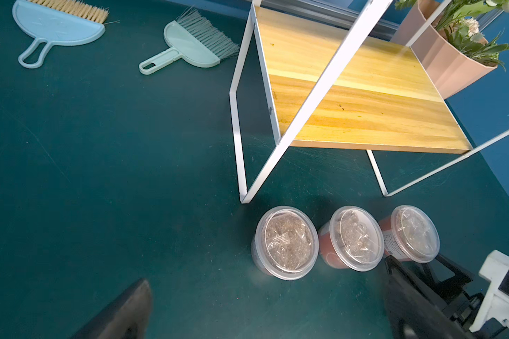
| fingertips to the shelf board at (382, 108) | 258 mm. |
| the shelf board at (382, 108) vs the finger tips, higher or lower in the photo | Higher. |
